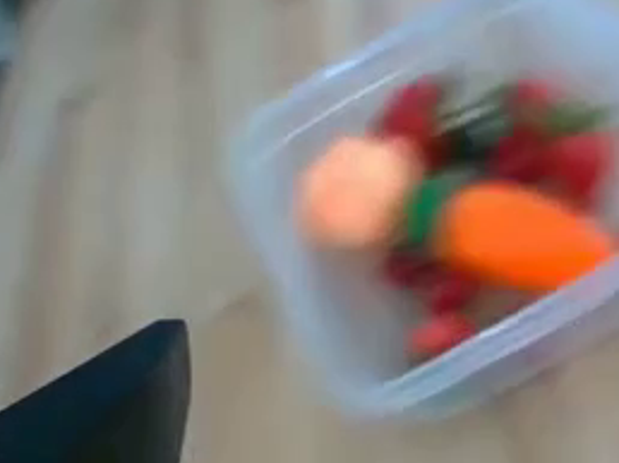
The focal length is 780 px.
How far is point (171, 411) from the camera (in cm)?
9.5
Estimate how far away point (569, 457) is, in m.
0.286
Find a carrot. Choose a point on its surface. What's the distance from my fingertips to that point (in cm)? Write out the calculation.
Where the fingertips would meet: pixel (438, 355), depth ≈ 10.9 cm
Carrot: pixel (517, 238), depth ≈ 31.0 cm
Forward = object depth - fingertip depth = 31.0 - 10.9 = 20.1 cm
Right of the fingertips ≈ 5.1 cm
Down from the fingertips ≈ -1.2 cm
Straight-line distance = √(forward² + right² + down²) = √(20.1² + 5.1² + (-1.2)²) = 20.8 cm
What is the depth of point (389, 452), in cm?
31.2
